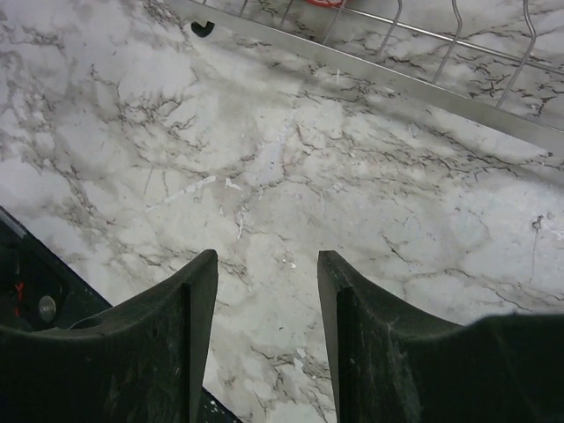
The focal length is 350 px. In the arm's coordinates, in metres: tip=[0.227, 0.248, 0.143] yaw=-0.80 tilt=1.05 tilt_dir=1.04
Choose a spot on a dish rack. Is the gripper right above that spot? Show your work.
Dish rack: pixel (310, 31)
Where the gripper would land: (344, 253)
Error right in the picture ≈ -0.020 m
Error up in the picture ≈ 0.184 m
Picture right, in the arm's axes = (cos(yaw), sin(yaw)) = (cos(-0.80), sin(-0.80)) = (0.697, -0.717)
Picture up, in the arm's axes = (-sin(yaw), cos(yaw)) = (0.717, 0.697)
Move = error right * picture right + error up * picture up = -0.020 * (0.697, -0.717) + 0.184 * (0.717, 0.697) = (0.118, 0.143) m
Target = tip + move = (0.227, 0.248) + (0.118, 0.143) = (0.345, 0.391) m
Distance to move = sqrt(0.118^2 + 0.143^2) = 0.185 m
Lined up (within 0.02 m)? 0.185 >= 0.02, so no
